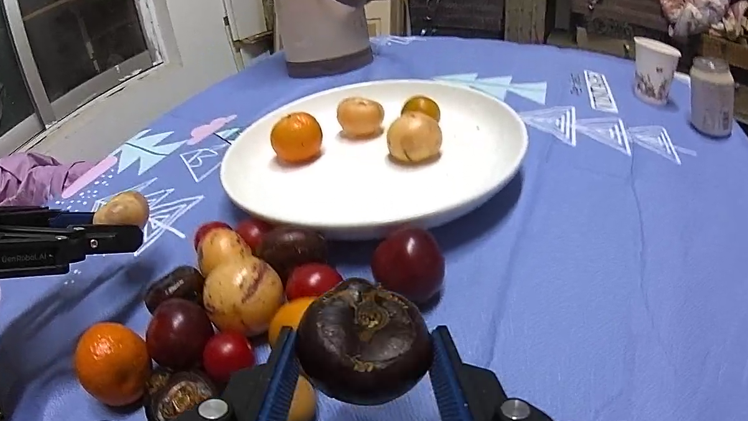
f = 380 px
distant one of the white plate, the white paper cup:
white paper cup
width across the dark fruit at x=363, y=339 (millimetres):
39
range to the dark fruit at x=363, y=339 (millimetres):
109
